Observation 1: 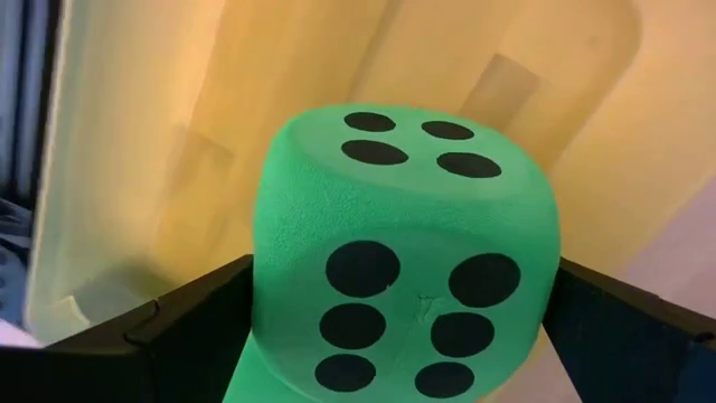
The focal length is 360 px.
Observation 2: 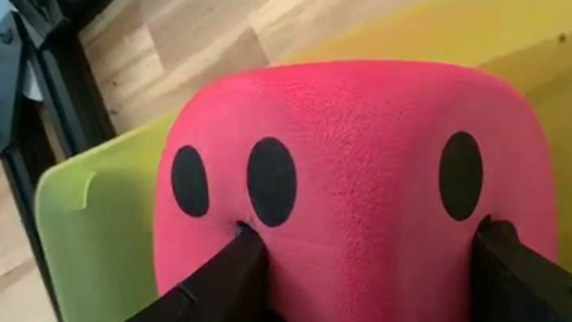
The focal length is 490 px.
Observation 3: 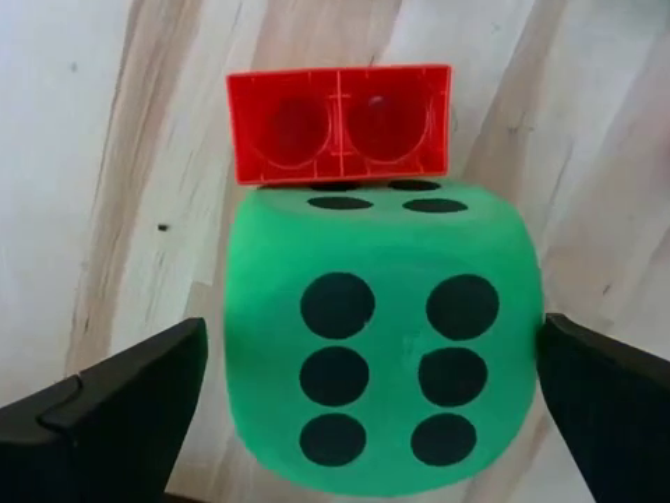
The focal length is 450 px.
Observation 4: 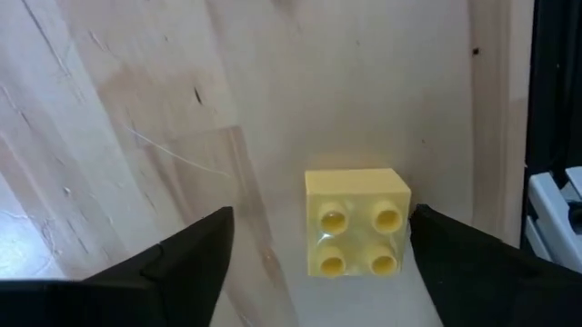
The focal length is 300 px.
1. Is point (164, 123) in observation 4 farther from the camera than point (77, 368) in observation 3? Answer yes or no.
no
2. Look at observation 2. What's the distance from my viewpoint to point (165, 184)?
11.6 cm
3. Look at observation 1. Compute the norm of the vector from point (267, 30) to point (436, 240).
13.5 cm
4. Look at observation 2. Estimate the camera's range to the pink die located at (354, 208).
7.9 cm
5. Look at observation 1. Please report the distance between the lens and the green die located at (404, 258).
7.8 cm
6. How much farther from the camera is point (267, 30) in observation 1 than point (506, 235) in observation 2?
7.1 cm
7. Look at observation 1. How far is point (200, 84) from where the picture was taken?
17.7 cm
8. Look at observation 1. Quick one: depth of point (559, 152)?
15.8 cm
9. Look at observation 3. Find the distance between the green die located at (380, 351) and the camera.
9.9 cm
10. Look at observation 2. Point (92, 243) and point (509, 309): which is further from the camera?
point (92, 243)
